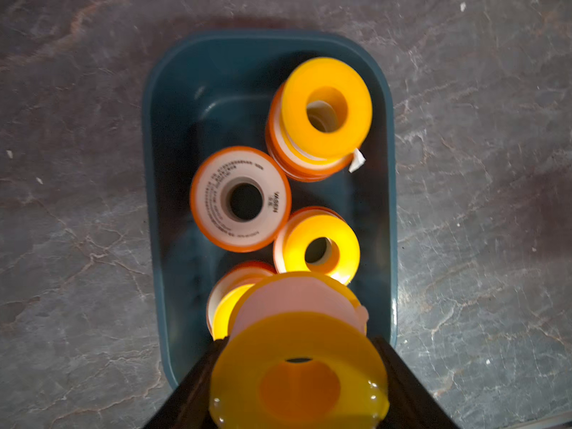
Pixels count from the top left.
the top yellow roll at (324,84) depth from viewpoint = 15.2 centimeters
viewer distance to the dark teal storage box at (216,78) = 18.6 centimeters
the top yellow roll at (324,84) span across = 5.8 centimeters
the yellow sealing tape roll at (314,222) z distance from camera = 17.8 centimeters
